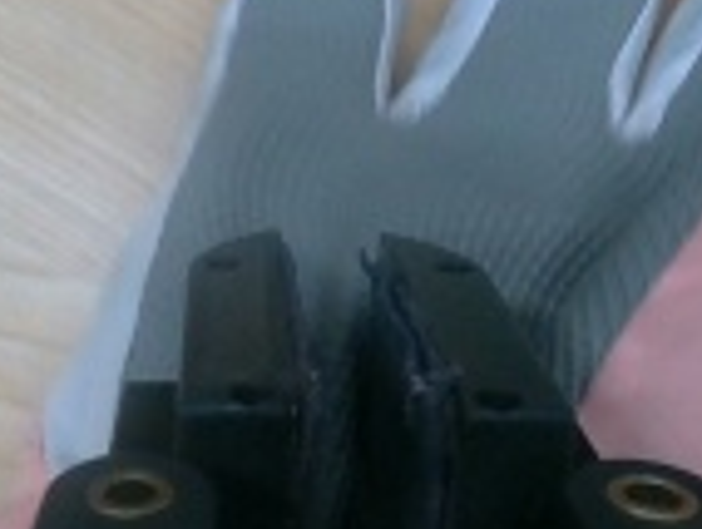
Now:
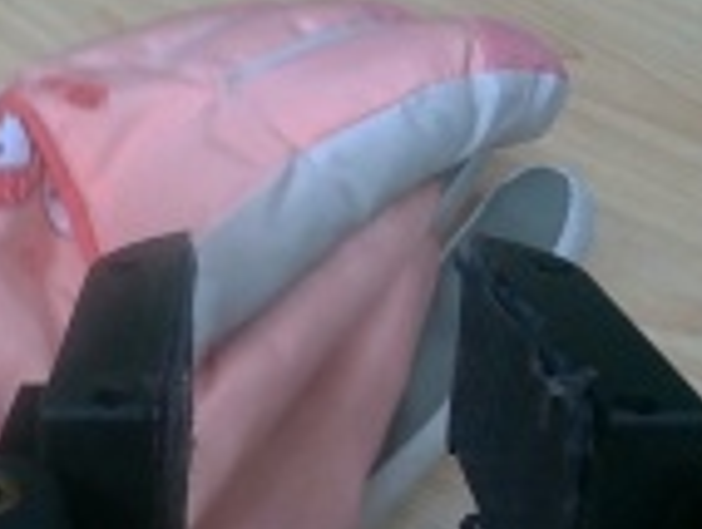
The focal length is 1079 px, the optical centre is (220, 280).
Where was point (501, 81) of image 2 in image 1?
moved
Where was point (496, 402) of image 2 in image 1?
on the gripper
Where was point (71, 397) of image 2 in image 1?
on the gripper
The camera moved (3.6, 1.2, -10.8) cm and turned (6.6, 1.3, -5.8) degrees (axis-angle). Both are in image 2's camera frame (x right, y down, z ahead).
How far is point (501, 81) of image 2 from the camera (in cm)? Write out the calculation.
Match in image 1: it moved, so can't triangulate
Depth by eye ≈ 18.5 cm
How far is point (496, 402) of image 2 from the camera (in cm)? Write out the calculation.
Match in image 1: it moves with the camera, so can't triangulate
Depth by eye ≈ 9.1 cm
